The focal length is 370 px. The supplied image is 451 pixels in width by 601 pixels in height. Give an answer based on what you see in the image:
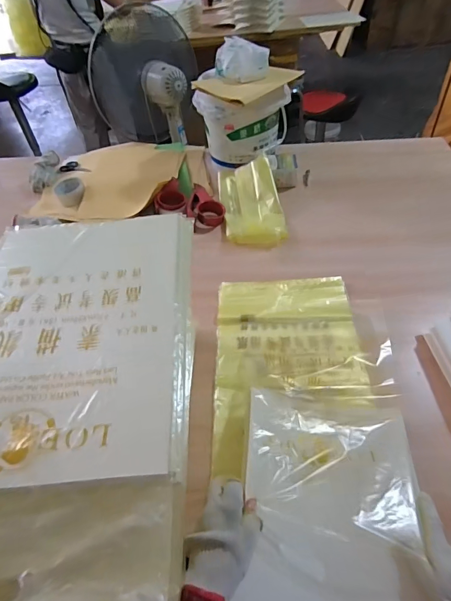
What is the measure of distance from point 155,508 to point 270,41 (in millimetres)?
2594

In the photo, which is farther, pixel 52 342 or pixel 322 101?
pixel 322 101

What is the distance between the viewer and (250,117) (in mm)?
1066

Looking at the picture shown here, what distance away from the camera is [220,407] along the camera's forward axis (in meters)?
0.661

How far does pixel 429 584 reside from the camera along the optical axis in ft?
1.424

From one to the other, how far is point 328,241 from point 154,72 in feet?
2.687

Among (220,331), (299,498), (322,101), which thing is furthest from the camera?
(322,101)

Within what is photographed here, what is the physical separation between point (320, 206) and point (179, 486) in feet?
3.056

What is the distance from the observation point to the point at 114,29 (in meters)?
2.025

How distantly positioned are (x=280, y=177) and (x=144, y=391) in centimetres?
89.5

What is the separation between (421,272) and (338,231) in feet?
0.799

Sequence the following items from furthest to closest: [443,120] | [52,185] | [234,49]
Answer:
[443,120] → [52,185] → [234,49]

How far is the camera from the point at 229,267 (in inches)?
40.52

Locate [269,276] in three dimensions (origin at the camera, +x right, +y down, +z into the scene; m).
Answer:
(0.125, -0.069, 1.054)

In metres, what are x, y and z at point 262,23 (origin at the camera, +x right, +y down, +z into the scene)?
(0.212, -1.594, 2.147)

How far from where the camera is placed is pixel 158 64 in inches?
48.96

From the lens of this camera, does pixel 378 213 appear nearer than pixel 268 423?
No

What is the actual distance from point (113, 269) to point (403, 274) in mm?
794

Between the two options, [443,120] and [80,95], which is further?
[80,95]

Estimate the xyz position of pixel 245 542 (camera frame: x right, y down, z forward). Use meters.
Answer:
(0.023, 0.282, 0.435)

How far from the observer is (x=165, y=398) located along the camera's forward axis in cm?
36.4

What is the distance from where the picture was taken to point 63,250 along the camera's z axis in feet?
1.724

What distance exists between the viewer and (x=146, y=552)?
28.1 cm
